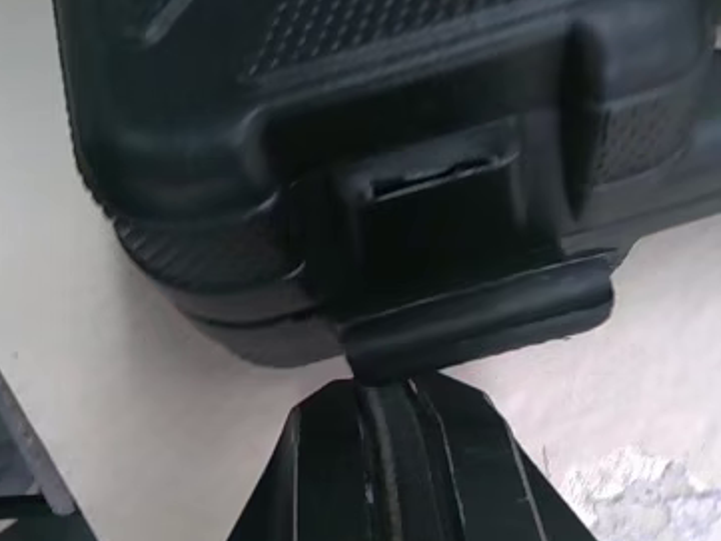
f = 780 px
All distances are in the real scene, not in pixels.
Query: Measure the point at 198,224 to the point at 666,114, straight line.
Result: Roughly 1.8 inches
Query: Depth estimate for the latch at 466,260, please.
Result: Roughly 3.4 inches
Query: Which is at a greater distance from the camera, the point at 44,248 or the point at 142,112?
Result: The point at 44,248
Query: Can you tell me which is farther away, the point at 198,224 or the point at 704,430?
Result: The point at 704,430
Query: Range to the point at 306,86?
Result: Roughly 2.7 inches
